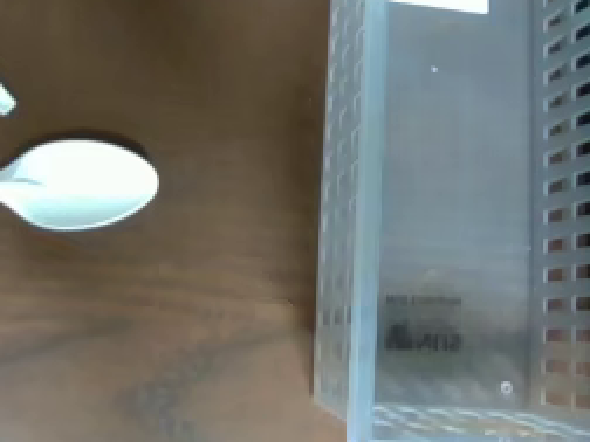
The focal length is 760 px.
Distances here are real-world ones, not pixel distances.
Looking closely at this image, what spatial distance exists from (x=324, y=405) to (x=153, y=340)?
0.252 ft

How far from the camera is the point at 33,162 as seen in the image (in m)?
0.306

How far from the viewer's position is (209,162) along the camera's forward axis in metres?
0.332

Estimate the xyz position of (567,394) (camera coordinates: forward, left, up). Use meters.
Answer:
(0.331, -0.114, -0.073)

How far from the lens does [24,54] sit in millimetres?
317

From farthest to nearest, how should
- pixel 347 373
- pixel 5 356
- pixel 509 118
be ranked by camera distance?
pixel 509 118 → pixel 5 356 → pixel 347 373

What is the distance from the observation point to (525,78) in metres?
0.379

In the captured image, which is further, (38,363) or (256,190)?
(256,190)

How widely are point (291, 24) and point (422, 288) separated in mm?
135

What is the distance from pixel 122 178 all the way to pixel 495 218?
0.173 meters

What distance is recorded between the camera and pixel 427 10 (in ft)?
1.214

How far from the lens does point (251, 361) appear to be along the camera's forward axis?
0.324m

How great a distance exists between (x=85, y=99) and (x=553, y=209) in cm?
21.5

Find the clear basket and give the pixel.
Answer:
[333,134]

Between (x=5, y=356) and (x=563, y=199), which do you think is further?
(x=563, y=199)

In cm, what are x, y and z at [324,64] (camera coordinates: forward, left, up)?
(35.3, -1.3, 7.3)

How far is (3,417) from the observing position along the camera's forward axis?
0.295 m

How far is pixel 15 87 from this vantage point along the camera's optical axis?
1.031ft
